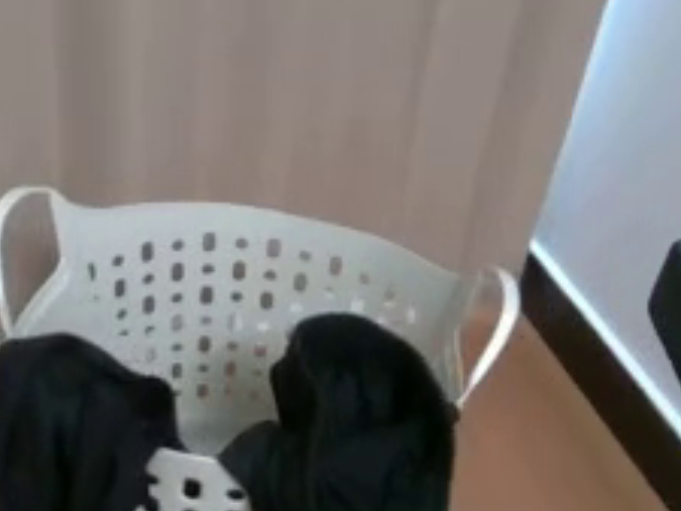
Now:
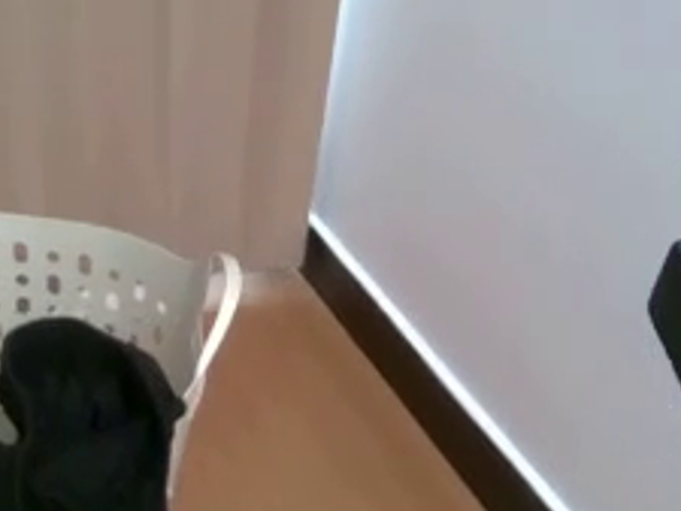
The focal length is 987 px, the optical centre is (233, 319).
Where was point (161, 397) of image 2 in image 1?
[443, 399]
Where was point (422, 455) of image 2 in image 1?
[639, 492]
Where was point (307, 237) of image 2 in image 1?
[526, 262]
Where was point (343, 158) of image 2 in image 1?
[580, 186]
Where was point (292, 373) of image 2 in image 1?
[505, 396]
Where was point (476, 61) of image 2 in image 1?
out of view
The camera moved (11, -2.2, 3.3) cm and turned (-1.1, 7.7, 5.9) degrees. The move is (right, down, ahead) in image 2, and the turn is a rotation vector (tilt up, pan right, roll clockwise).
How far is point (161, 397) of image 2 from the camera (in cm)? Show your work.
In image 1: (443, 399)
Lens distortion: small
Without the rotation = (443, 399) rotated by (1.1, -7.7, -5.9) degrees = (313, 364)
Parallax in x = 313 - 161 = 152 px
Pixels from centre = 313 - 233 = 80 px
Depth = (focal length * move right - pixels from centre * move ahead) / parallax = (987 * 11 - 80 * 3.3) / 152 = (10857 - 264) / 152 = 10593 / 152 = 69.7 cm
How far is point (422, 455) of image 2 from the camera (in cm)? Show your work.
In image 1: (639, 492)
Lens distortion: small
Without the rotation = (639, 492) rotated by (1.1, -7.7, -5.9) degrees = (504, 431)
Parallax in x = 504 - 422 = 82 px
Pixels from centre = 504 - 233 = 271 px
Depth = (focal length * move right - pixels from centre * move ahead) / parallax = (987 * 11 - 271 * 3.3) / 82 = (10857 - 894.3) / 82 = 9962.7 / 82 = 121.5 cm
